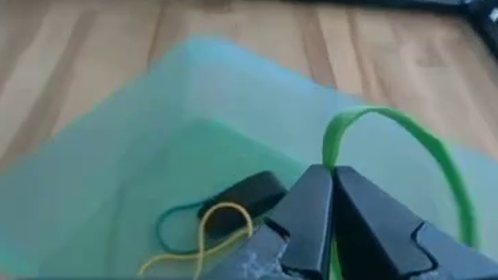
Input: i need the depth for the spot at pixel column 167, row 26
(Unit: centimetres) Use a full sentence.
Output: The distance from the camera to the spot at pixel column 167, row 26 is 43.4 cm.
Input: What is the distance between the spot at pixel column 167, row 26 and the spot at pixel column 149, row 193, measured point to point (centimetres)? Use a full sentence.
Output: Taking depth into account, the spot at pixel column 167, row 26 and the spot at pixel column 149, row 193 are 19.7 cm apart.
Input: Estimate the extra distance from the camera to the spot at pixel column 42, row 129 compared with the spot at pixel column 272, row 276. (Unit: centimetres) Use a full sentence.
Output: From the camera, the spot at pixel column 42, row 129 is more distant than the spot at pixel column 272, row 276 by 27.2 cm.
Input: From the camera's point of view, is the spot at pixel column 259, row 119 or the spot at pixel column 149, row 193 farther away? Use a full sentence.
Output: Of the spot at pixel column 149, row 193 and the spot at pixel column 259, row 119, the more remote from the camera is the spot at pixel column 259, row 119.
